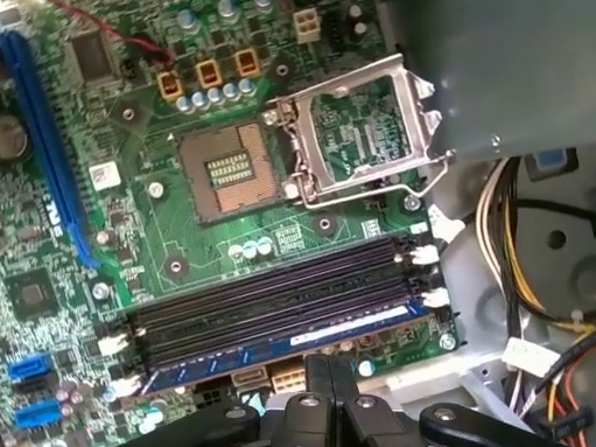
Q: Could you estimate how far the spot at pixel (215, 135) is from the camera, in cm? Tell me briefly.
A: The spot at pixel (215, 135) lies at roughly 21.7 cm from the camera.
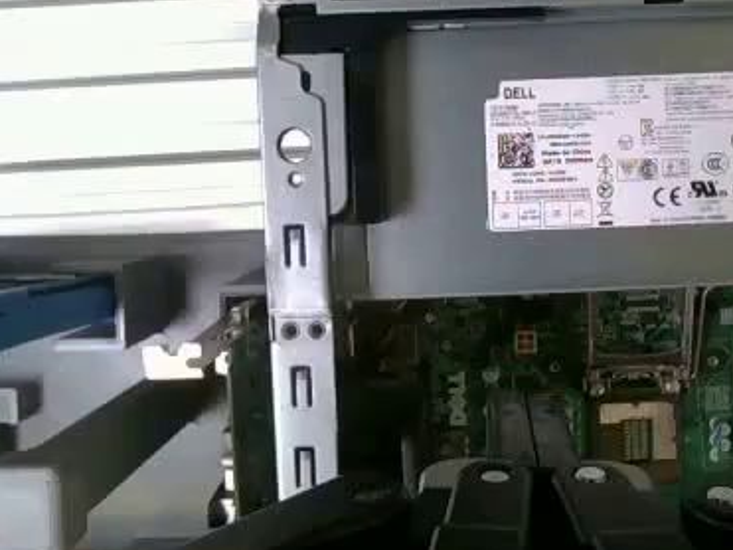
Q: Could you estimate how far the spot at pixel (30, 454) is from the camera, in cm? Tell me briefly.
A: The spot at pixel (30, 454) lies at roughly 27.5 cm from the camera.
